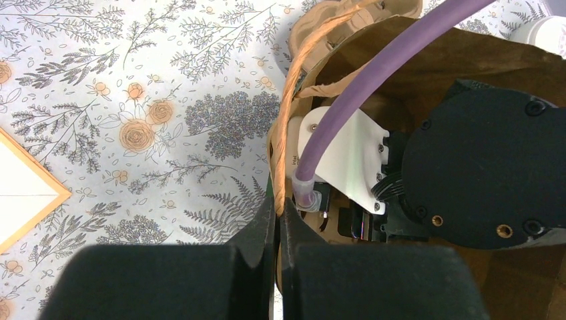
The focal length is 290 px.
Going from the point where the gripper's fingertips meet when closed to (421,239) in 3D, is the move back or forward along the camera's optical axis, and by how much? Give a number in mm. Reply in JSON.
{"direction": "forward", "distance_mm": 55}

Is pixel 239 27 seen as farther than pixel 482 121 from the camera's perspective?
Yes

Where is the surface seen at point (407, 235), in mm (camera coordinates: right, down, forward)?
(84, 49, 195)

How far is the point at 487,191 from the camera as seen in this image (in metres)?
0.098

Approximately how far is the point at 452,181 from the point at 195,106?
0.326 meters

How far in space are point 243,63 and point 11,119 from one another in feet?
0.902

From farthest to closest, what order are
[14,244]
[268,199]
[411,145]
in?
[14,244] → [268,199] → [411,145]

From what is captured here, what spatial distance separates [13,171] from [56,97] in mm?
94

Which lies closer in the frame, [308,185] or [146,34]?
[308,185]

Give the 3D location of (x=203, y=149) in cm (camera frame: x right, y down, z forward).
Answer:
(-10.4, -1.7, 36.9)

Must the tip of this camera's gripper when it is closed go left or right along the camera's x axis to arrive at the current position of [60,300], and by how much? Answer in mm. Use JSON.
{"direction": "left", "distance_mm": 22}

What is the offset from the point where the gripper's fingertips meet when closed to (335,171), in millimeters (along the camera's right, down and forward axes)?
(31, -14, 12)

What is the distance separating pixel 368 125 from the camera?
0.182 metres

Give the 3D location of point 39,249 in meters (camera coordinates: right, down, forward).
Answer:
(-0.276, 0.098, 0.320)

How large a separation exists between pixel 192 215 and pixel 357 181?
254 millimetres

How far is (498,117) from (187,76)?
0.350 m

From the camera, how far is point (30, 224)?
0.317 meters

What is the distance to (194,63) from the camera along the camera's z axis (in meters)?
0.371

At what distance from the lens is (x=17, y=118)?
321 mm

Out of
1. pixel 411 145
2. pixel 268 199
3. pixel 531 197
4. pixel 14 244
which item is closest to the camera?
pixel 531 197

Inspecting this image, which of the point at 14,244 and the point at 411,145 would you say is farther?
the point at 14,244

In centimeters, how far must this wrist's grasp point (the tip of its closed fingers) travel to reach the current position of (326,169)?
3.1

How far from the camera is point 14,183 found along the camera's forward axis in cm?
31.3

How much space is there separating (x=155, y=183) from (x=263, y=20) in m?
0.262

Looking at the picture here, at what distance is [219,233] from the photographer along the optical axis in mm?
368

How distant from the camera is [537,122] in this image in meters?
0.088

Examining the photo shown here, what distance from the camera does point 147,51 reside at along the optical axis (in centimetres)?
35.8
